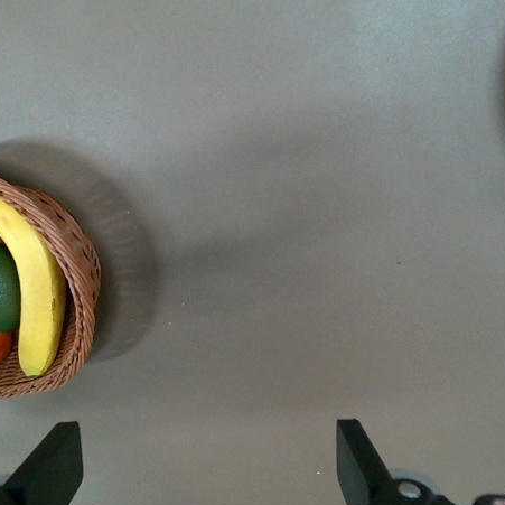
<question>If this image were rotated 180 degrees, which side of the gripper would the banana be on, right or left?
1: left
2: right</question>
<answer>2</answer>
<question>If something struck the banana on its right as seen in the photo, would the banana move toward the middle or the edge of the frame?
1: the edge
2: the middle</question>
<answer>1</answer>
